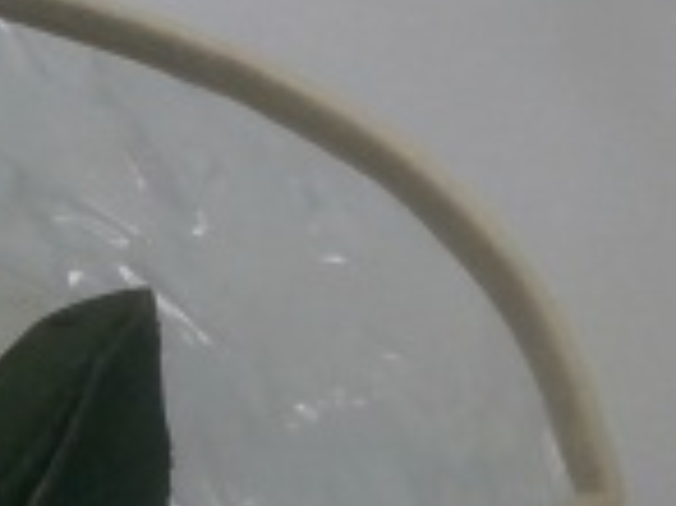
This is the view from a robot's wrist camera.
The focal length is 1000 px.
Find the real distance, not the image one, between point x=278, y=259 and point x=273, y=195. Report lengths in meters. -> approximately 0.029 m
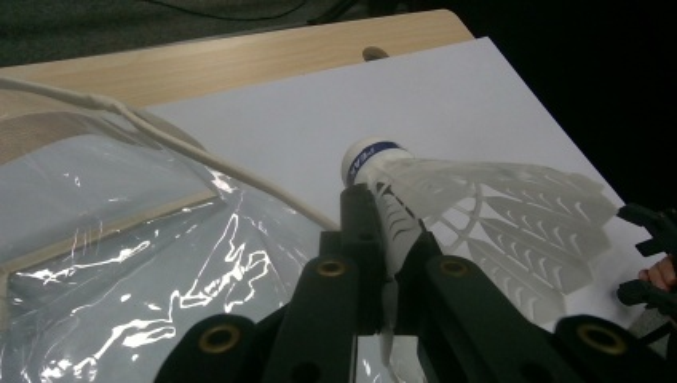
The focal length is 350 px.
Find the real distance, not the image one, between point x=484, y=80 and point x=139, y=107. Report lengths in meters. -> approximately 0.523 m
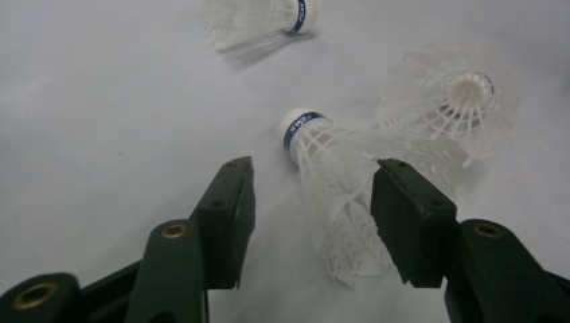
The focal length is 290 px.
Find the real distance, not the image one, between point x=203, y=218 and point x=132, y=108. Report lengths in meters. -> approximately 0.122 m
